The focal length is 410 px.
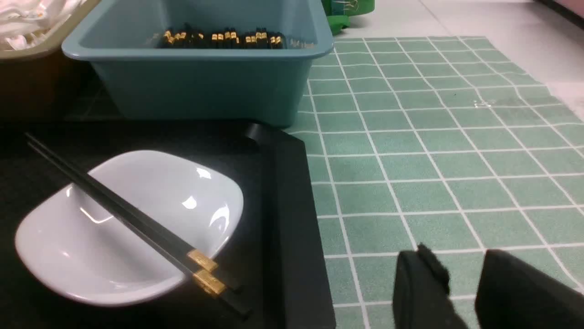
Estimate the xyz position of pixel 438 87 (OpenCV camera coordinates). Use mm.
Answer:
(173, -106, 521)

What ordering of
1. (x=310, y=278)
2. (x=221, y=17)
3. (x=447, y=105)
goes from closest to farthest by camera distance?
1. (x=310, y=278)
2. (x=447, y=105)
3. (x=221, y=17)

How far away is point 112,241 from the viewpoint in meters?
0.291

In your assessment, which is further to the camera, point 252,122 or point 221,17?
point 221,17

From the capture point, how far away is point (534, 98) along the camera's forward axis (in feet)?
1.671

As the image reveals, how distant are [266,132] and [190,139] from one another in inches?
2.94

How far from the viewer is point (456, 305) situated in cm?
27.8

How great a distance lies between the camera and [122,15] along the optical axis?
0.454 m

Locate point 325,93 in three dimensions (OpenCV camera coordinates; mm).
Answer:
(30, -94, 496)

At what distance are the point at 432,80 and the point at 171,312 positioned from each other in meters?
0.428

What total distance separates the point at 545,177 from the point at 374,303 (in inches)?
8.84

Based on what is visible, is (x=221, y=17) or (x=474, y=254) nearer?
(x=474, y=254)

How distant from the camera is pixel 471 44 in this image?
25.10 inches

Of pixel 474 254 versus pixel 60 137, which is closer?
pixel 474 254

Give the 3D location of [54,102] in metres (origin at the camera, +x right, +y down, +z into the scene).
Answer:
(-0.230, -0.065, 0.389)

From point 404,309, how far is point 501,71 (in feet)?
1.850

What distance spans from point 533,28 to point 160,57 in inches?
26.00

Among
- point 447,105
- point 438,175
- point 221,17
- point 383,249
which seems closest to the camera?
point 383,249

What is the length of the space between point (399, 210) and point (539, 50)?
0.467 m

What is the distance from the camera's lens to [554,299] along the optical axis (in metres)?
0.086

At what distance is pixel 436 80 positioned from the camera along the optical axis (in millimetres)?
537

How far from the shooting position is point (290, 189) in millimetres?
309

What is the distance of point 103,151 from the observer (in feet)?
1.235
